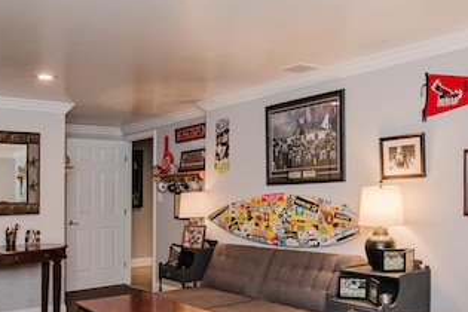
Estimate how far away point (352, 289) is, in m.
3.480
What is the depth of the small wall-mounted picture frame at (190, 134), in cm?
581.2
